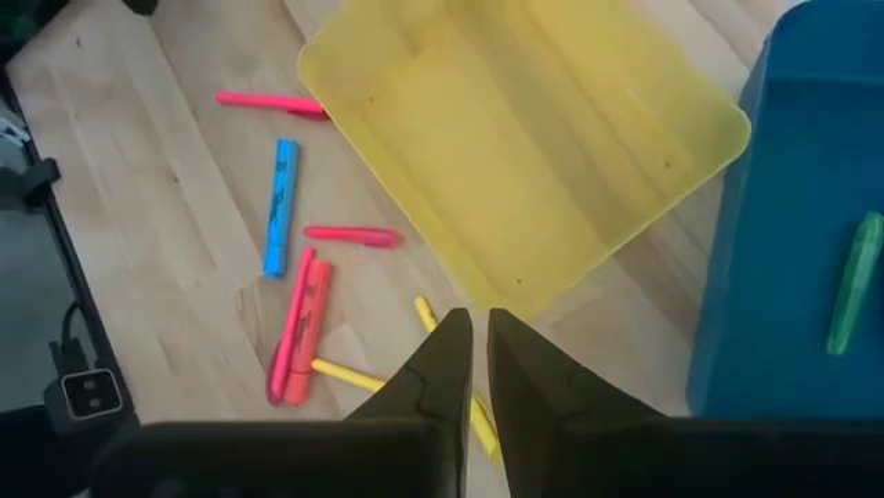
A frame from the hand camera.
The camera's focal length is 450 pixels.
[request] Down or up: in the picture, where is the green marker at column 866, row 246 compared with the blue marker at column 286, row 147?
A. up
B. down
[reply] B
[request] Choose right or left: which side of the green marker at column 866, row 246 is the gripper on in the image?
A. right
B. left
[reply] B
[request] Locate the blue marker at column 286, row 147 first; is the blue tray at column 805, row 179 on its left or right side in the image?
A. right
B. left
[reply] A
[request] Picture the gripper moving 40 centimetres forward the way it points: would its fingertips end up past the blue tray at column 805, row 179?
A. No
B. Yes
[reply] B
